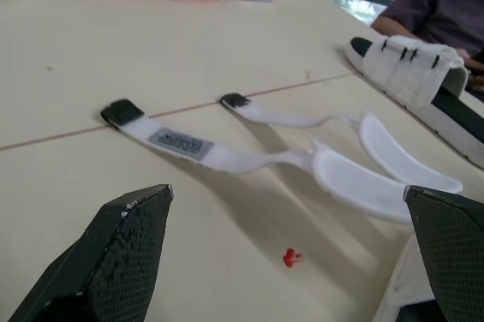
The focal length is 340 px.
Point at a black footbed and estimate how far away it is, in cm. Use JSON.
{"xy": [445, 101], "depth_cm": 42.4}
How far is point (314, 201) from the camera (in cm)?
23.1
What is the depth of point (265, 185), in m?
0.223
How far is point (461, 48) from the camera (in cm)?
95.1
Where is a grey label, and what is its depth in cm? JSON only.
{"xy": [182, 144], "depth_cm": 22.0}
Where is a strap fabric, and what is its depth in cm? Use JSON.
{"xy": [409, 68], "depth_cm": 41.8}
